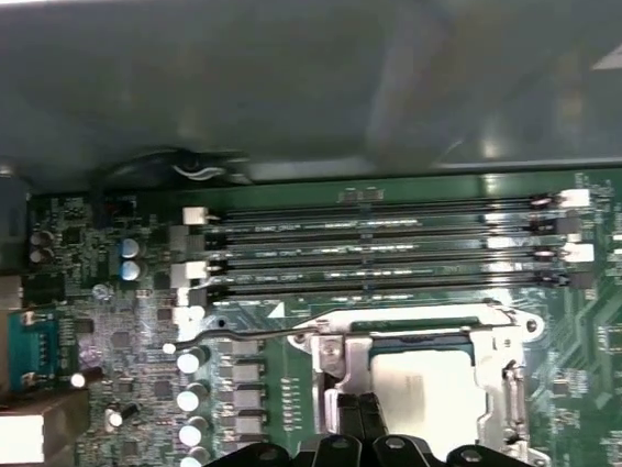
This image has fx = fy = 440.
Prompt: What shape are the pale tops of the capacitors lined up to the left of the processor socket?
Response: Their tops are round.

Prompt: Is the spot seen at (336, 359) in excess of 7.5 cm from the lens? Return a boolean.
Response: True

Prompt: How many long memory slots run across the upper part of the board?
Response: Four slots

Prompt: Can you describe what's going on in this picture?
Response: A green circuit board sits inside a dark case, with long black memory slots near the top and a metal-framed processor socket below them. Small electronic parts and connectors crowd the left side, and a black gripper reaches in from the bottom edge.

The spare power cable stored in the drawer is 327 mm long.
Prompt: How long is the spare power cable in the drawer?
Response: The spare power cable is 327 mm long.

